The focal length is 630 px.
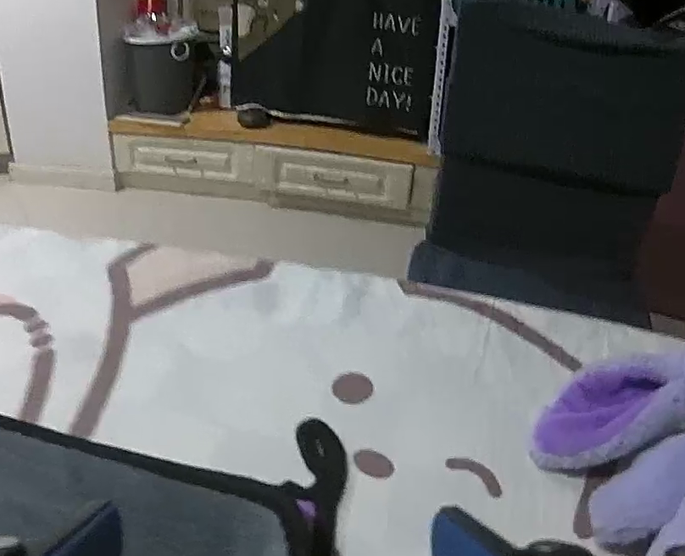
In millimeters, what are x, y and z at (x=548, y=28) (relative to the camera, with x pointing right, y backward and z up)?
(295, -821, 361)

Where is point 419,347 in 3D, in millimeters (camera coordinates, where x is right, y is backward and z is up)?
(40, -326, -35)

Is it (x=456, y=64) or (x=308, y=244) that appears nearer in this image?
(x=456, y=64)

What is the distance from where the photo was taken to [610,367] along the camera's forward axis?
0.289 m

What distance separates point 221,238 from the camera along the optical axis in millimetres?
1861

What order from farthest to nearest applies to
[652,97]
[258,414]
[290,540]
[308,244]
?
[308,244]
[652,97]
[258,414]
[290,540]

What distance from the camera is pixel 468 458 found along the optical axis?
26.7 centimetres

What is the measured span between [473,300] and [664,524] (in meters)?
0.183

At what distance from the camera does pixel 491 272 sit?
0.995m

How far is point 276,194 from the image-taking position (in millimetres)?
2005

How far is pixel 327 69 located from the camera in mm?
1849

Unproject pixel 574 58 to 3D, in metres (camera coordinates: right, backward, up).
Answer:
(0.336, -0.834, 0.324)

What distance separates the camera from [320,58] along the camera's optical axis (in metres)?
1.831

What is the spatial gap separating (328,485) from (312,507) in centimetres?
1.6

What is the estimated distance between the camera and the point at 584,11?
155.4 centimetres

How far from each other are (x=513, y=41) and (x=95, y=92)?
4.999ft

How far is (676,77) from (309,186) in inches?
51.09

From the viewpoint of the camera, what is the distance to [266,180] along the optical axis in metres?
1.991

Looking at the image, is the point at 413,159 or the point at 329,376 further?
the point at 413,159

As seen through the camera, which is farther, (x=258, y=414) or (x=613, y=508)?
(x=258, y=414)

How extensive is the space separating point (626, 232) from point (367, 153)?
3.385 ft

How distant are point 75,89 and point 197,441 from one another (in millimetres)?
1977

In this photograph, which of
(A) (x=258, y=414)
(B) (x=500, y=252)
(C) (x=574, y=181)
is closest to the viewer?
(A) (x=258, y=414)
